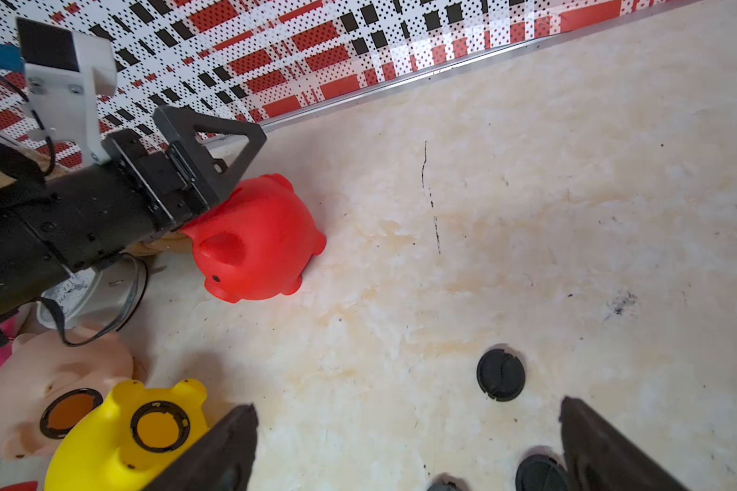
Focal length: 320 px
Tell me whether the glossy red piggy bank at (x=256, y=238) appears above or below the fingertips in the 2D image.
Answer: In the 2D image, the glossy red piggy bank at (x=256, y=238) is above the fingertips.
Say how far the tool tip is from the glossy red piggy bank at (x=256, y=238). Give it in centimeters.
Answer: I estimate 24.0 cm.
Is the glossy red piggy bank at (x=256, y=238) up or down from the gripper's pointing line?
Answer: Go down.
